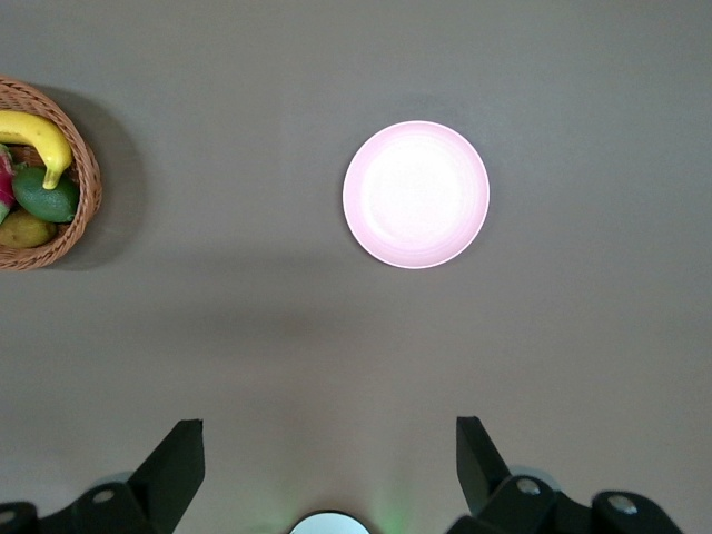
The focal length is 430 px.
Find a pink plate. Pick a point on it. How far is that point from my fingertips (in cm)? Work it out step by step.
Where the fingertips would meet: pixel (330, 425), depth ≈ 16.4 cm
Pink plate: pixel (416, 184), depth ≈ 59.6 cm
Ahead = object depth - fingertip depth = 59.6 - 16.4 = 43.2 cm
Right of the fingertips ≈ 9.1 cm
Down from the fingertips ≈ -17.7 cm
Straight-line distance = √(ahead² + right² + down²) = √(43.2² + 9.1² + (-17.7)²) = 47.6 cm
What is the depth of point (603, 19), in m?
0.56
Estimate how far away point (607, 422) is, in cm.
66.6
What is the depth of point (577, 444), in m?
0.67
